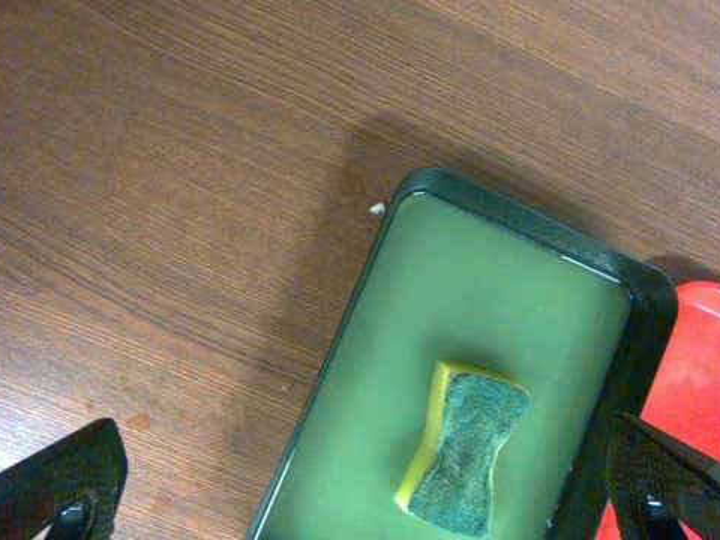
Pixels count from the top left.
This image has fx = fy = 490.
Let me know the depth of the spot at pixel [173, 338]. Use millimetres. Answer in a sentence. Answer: The estimated depth of the spot at pixel [173, 338] from the camera is 302 mm.
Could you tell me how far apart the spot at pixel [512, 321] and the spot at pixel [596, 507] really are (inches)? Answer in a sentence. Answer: The spot at pixel [512, 321] and the spot at pixel [596, 507] are 4.7 in apart.
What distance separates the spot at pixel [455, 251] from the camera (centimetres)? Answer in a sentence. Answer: The z-distance from the camera to the spot at pixel [455, 251] is 31.6 cm.
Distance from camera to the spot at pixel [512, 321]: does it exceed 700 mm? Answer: no
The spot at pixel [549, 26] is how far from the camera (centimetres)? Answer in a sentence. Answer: The spot at pixel [549, 26] has a depth from the camera of 34.1 cm.
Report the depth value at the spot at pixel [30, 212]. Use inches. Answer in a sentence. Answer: The spot at pixel [30, 212] sits 11.8 in from the camera.
